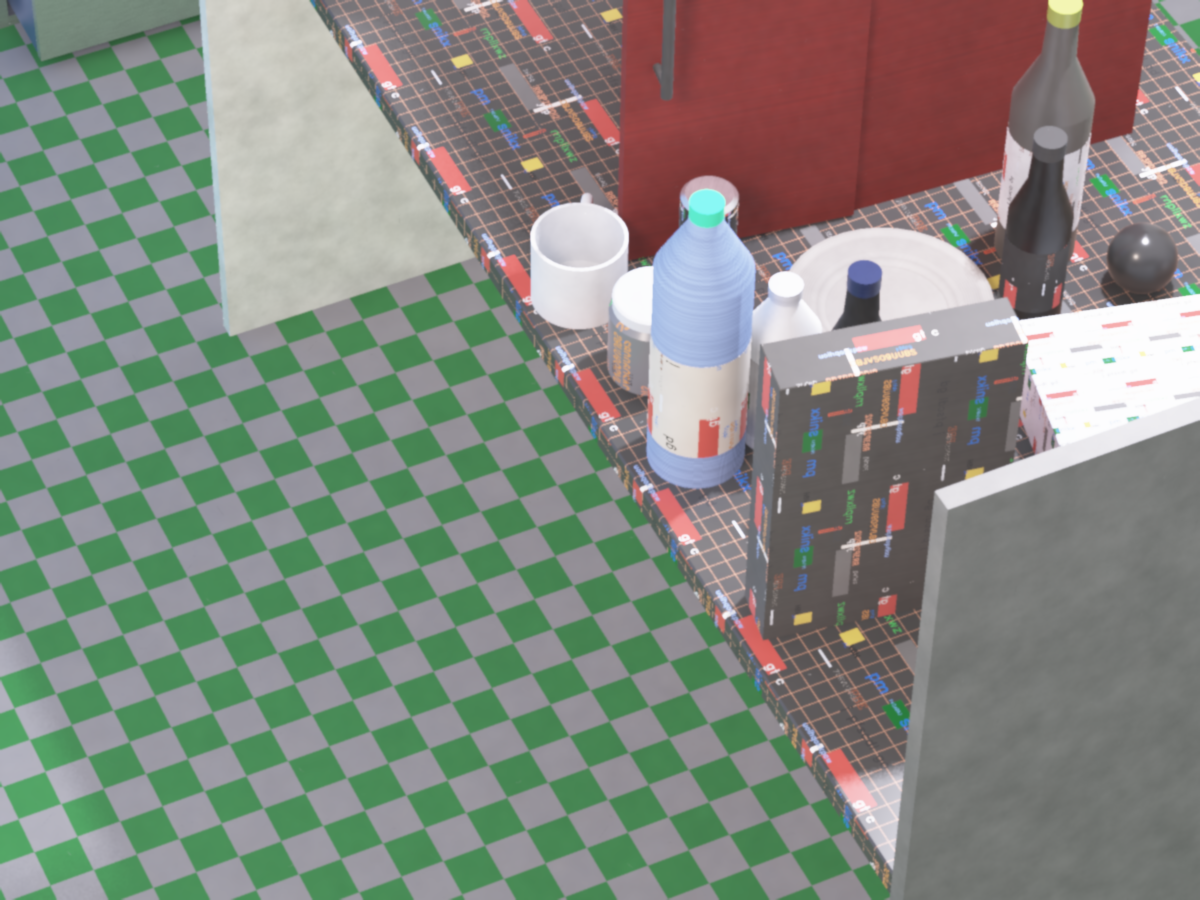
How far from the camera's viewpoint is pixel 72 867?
4323 millimetres

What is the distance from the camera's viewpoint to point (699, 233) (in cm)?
346.2

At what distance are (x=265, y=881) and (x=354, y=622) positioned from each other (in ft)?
1.205

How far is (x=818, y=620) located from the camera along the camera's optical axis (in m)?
3.534

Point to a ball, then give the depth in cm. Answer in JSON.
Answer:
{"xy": [1142, 258], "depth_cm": 378.0}

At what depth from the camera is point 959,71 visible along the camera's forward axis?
150.34 inches

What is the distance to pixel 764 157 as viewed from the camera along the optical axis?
3799 mm

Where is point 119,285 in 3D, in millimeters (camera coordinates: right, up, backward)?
(-576, 197, -4913)

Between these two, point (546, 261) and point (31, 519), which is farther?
point (31, 519)

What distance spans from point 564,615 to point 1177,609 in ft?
4.735

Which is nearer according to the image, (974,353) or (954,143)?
(974,353)

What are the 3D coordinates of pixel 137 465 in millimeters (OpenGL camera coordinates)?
(-532, -18, -4715)

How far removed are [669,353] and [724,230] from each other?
0.132 m

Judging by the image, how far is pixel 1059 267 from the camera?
372.0cm

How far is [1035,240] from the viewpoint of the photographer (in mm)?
3685

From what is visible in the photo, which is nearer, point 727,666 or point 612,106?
point 612,106

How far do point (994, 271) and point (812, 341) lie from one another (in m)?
0.548

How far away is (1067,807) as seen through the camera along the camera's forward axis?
10.982 ft
